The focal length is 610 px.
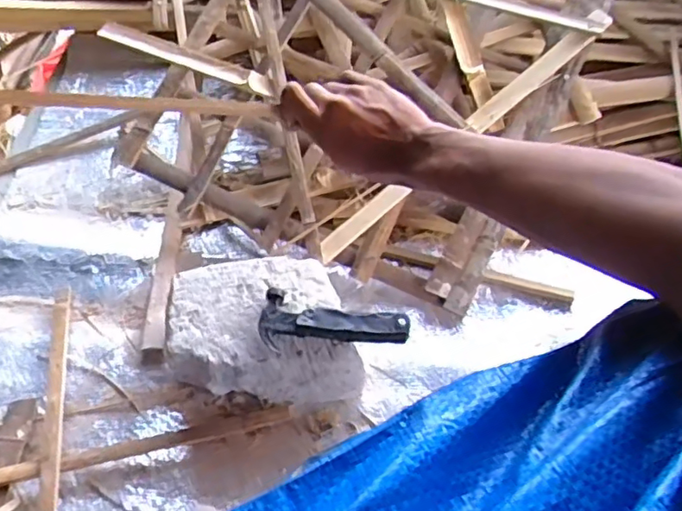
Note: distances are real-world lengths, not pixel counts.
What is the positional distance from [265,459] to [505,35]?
25.08 inches

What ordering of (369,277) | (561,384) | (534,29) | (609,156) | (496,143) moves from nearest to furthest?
1. (561,384)
2. (609,156)
3. (496,143)
4. (369,277)
5. (534,29)

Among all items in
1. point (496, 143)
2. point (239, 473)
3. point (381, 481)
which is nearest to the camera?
point (381, 481)

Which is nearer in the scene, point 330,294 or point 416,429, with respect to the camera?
point 416,429

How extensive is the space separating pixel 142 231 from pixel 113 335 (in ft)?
0.568

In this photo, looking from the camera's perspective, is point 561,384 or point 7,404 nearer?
point 561,384

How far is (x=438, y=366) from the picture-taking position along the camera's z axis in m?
0.724

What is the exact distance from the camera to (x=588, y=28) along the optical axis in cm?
78.8

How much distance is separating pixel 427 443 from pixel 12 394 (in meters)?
0.614

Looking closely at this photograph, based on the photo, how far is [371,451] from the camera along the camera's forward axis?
0.290 m

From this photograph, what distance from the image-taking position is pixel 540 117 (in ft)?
2.612

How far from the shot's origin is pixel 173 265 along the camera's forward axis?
80.9cm

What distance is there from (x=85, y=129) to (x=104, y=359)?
443 millimetres

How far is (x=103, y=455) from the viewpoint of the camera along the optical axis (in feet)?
2.156

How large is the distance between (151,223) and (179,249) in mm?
77

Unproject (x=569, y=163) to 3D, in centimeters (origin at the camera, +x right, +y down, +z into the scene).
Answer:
(13.4, -5.4, 35.6)

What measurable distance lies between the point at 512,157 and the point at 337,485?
0.777ft

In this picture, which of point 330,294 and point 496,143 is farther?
point 330,294

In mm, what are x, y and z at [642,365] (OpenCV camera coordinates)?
(140, 51, 281)

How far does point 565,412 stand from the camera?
288mm

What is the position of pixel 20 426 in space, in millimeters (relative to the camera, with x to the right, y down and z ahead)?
(-357, 191, 674)

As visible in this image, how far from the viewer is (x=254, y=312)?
0.663 m

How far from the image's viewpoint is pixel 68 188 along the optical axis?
0.934m
